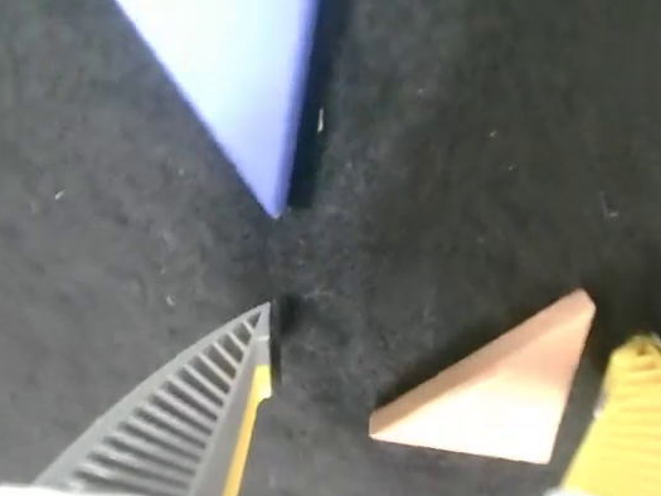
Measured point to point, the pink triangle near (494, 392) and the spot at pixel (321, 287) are 3.9 centimeters apart.
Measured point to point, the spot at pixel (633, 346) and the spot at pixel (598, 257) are 1.9 centimeters apart.
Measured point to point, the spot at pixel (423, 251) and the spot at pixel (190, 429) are 5.3 centimeters apart.
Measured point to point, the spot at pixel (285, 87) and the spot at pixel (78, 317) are 7.4 centimeters apart.
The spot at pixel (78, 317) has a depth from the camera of 13.1 centimeters.
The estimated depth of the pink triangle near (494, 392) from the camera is 11.5 centimeters.
